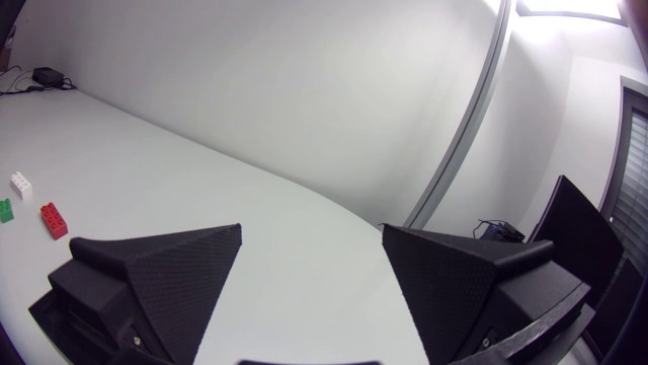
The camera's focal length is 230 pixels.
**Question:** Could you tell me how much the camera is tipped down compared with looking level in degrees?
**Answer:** 17 degrees

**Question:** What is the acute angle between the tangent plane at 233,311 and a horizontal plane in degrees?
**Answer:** 0 degrees

